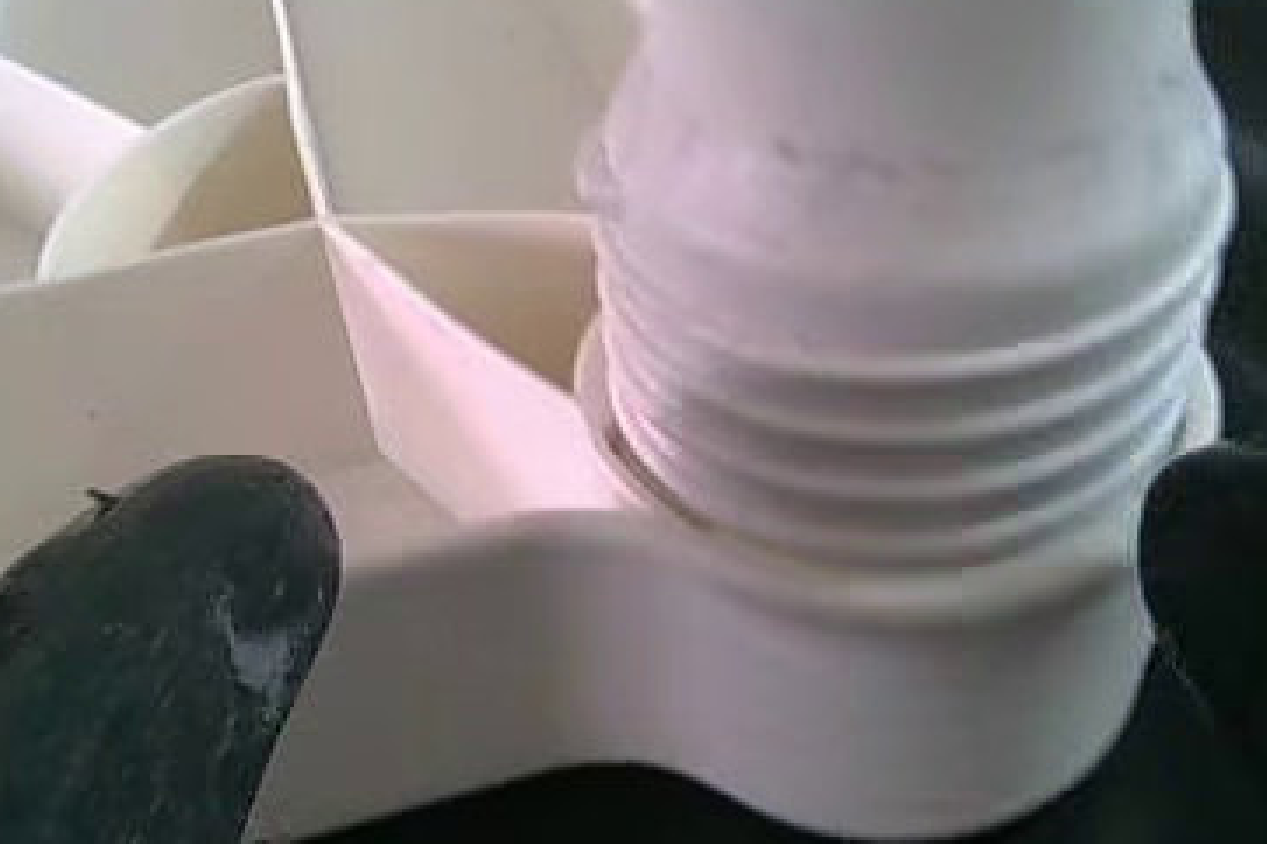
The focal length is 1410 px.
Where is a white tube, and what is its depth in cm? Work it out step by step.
Pixel: (911, 187)
Opposite edges: (643, 64), (1206, 86)
Size in pixels = √((1206 - 643)² + (86 - 64)²) = 563 px
Physical size ≈ 3.7 cm
Depth = focal length × physical size / size in pixels = 1410 × 3.7 / 563 = 9.3 cm
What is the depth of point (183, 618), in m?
0.07
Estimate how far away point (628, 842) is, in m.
0.13
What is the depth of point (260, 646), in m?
0.08
